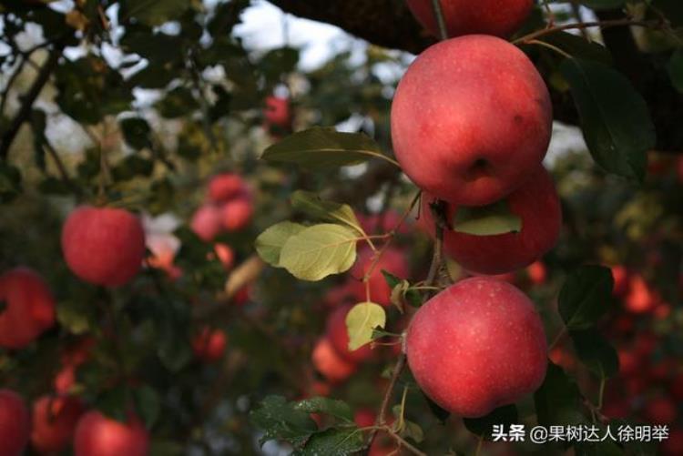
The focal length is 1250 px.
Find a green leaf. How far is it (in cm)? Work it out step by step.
Position in the image: (322, 148)
Edges: (263, 152), (380, 147)
Apparent size = √((380 - 263)² + (152 - 147)²) = 117 px
True size ≈ 6.2 cm
Distance = focal length × true size / apparent size = 1250 × 6.2 / 117 = 66.2 cm
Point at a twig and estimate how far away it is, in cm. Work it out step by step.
Position in the image: (586, 25)
Edges: (513, 42), (660, 22)
Apparent size = √((660 - 513)² + (42 - 22)²) = 148 px
True size ≈ 7.7 cm
Distance = focal length × true size / apparent size = 1250 × 7.7 / 148 = 65.0 cm
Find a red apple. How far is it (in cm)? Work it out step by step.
Position in the image: (472, 120)
Edges: (452, 202), (492, 36)
Apparent size = √((492 - 452)² + (202 - 36)²) = 171 px
True size ≈ 8.3 cm
Distance = focal length × true size / apparent size = 1250 × 8.3 / 171 = 60.7 cm
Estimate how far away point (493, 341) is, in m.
0.63
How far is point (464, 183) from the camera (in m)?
0.62
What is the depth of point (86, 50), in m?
0.86
